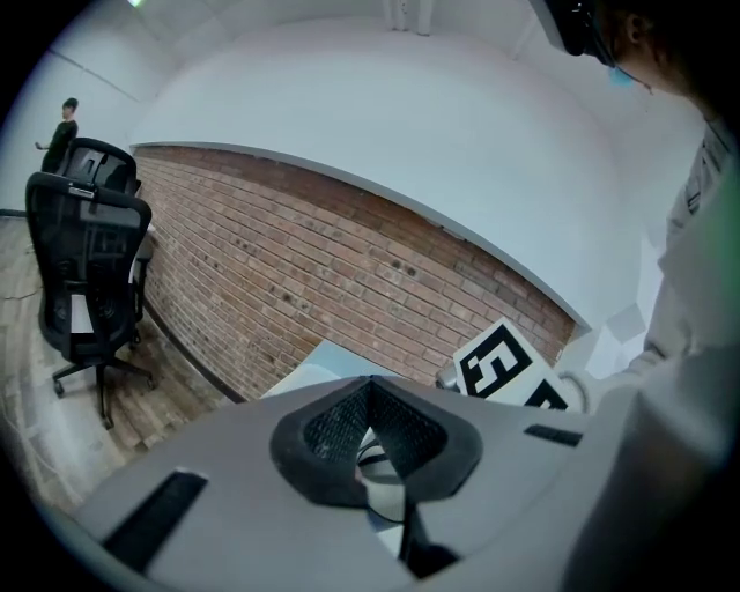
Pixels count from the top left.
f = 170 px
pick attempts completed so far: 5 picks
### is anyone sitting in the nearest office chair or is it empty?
It's empty.

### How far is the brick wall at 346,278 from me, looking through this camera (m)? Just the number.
0.735

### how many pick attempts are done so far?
5 picks have been completed so far.

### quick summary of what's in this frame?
A fisheye wrist view of a gripper in a room with a brick and white wall, black office chairs on the left, a black-and-white marker board, and people at the edges.

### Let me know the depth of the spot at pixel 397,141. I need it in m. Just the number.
0.540

